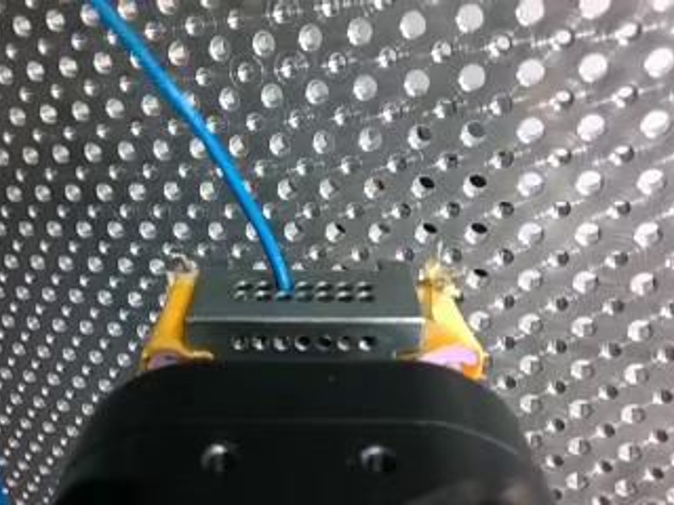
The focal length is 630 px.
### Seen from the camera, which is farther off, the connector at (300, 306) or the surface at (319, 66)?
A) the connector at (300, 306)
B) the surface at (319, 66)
B) the surface at (319, 66)

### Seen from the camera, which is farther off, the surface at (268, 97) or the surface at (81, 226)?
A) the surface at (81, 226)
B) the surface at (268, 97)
A) the surface at (81, 226)

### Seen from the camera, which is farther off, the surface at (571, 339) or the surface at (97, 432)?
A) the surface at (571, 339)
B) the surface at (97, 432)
A) the surface at (571, 339)

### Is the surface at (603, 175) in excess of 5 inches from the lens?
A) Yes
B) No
A) Yes

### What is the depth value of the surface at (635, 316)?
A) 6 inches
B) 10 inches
B) 10 inches

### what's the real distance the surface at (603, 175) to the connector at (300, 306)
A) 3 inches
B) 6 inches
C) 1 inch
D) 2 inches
B) 6 inches

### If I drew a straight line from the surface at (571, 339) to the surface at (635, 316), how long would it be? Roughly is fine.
1 inch.

